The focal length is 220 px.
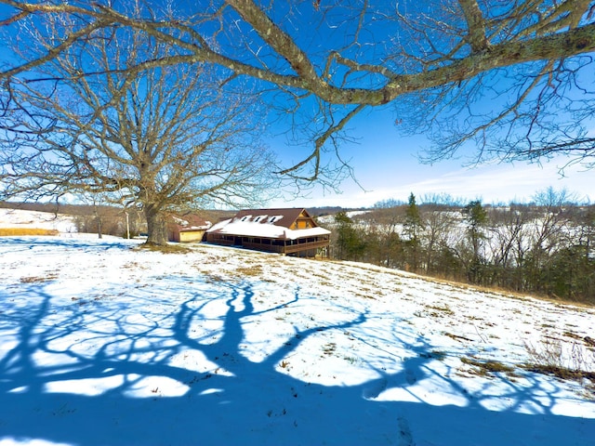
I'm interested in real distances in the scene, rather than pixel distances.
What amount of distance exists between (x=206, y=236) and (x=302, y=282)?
27381 millimetres

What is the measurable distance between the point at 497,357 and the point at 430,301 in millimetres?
3746

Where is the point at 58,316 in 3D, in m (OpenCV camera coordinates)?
(-3.72, 1.45, 3.48)

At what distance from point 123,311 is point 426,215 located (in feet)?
122

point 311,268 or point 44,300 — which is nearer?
point 44,300

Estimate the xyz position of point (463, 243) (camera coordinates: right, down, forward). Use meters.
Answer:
(19.91, 2.51, 26.84)

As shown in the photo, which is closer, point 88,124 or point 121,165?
point 88,124

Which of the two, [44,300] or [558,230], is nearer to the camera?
[44,300]

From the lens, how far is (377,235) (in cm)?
3441

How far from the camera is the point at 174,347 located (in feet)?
9.47

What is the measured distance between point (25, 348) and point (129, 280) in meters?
3.32

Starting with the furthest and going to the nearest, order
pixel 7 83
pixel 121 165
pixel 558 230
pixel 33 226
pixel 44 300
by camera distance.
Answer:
1. pixel 33 226
2. pixel 558 230
3. pixel 121 165
4. pixel 44 300
5. pixel 7 83

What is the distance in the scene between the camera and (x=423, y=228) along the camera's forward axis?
3170 cm

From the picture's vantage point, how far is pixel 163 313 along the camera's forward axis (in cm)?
388

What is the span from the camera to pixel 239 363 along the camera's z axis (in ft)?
8.86

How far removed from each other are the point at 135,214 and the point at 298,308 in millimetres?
9769

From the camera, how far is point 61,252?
8844 millimetres

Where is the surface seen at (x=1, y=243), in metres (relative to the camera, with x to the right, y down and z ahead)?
(-13.24, 0.94, 10.01)

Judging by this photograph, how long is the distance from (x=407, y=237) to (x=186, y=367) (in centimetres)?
3533

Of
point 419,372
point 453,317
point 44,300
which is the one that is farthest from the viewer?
point 453,317

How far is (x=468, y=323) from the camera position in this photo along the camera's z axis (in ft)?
17.0

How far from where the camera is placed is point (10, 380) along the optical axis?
2105mm

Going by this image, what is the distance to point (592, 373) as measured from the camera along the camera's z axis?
310 centimetres
